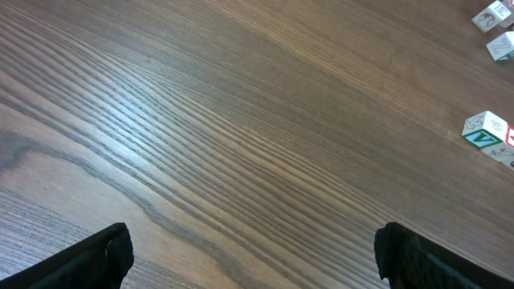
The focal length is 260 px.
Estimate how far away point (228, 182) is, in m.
0.255
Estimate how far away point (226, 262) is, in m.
0.232
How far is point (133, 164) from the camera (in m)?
0.243
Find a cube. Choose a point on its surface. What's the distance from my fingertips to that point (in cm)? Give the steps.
Where the fingertips would meet: pixel (255, 237), depth ~ 9.5 cm
Cube: pixel (484, 132), depth ~ 31.2 cm
Ahead = object depth - fingertip depth = 31.2 - 9.5 = 21.7 cm
Right of the fingertips ~ 27.6 cm
Down from the fingertips ~ -5.0 cm
Total distance = sqrt(ahead**2 + right**2 + down**2) = sqrt(21.7**2 + 27.6**2 + (-5.0)**2) = 35.5 cm
